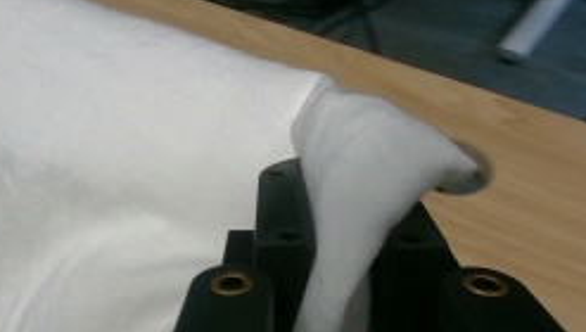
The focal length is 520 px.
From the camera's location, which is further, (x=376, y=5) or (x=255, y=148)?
(x=376, y=5)

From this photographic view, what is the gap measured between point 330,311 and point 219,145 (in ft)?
0.186

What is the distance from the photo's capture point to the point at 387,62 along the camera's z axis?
16.04 inches

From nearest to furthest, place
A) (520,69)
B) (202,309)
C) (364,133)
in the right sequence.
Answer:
(202,309) < (364,133) < (520,69)

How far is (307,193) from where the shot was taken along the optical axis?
0.306ft

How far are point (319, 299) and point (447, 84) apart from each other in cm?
33.5

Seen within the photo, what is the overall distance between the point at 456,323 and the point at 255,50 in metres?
0.380

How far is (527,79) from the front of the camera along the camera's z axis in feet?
4.759

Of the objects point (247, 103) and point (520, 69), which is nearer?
point (247, 103)

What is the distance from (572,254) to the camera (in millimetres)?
273

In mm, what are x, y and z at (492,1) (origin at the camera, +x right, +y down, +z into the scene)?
(675, -559, 1784)

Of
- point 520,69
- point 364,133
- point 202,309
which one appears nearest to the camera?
point 202,309

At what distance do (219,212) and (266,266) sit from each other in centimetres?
5.6

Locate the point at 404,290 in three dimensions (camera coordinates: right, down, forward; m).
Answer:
(0.017, 0.019, 0.078)

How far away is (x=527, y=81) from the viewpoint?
143.8 centimetres

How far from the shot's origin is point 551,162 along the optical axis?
323 mm

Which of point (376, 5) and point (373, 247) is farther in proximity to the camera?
point (376, 5)

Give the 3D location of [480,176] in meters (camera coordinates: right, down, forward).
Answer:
(0.113, 0.007, 0.315)

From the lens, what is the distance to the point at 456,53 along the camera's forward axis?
1559 millimetres

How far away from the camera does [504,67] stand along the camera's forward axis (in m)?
1.493

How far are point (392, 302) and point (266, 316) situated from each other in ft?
0.076

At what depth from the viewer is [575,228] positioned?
0.935 ft

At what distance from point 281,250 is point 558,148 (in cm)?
30.7
